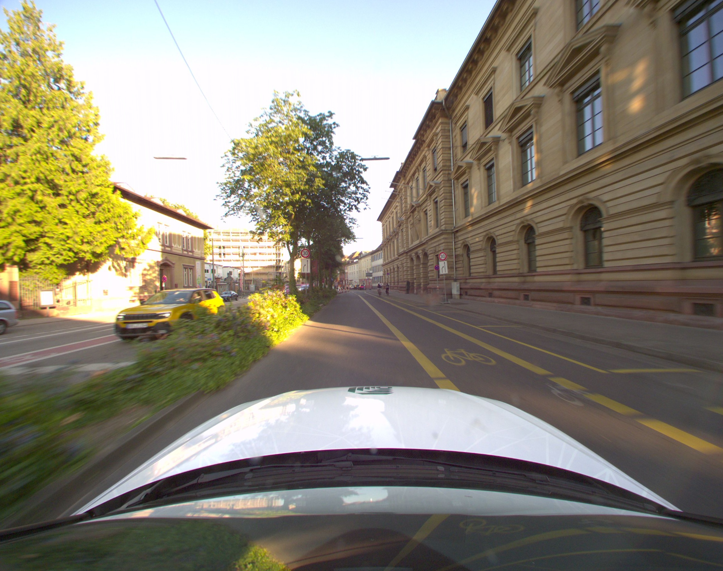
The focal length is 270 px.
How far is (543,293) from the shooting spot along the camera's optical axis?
1287 centimetres

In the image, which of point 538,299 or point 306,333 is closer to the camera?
point 306,333

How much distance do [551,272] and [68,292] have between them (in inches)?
1303

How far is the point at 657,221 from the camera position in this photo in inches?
328

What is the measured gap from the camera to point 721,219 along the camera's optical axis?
7.33m

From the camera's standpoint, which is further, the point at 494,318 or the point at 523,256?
the point at 523,256

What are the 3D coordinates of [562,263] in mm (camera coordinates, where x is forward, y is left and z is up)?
(11880, -8608, 894)

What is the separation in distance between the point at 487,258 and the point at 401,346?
14084 mm

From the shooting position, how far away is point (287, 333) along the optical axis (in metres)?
7.89

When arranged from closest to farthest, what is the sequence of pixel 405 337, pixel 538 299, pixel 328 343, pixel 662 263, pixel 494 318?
pixel 328 343, pixel 405 337, pixel 662 263, pixel 494 318, pixel 538 299

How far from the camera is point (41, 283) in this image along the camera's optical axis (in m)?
18.0

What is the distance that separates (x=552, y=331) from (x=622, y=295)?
3210 millimetres

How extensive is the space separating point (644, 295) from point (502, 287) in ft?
24.9

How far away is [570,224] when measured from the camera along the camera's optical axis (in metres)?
11.5

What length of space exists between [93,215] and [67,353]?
721 inches

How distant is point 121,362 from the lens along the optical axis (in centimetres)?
417

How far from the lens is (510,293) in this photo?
50.5 feet

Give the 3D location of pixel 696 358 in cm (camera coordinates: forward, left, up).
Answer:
(499, -610, -136)

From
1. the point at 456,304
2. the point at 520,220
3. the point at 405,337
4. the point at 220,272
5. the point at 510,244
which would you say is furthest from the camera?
the point at 220,272

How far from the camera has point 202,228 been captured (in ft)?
124

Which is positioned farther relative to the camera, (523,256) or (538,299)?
(523,256)

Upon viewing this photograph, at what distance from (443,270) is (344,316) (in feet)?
31.1

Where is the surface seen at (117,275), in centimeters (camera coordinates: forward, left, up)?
(2316, 2134, 69)
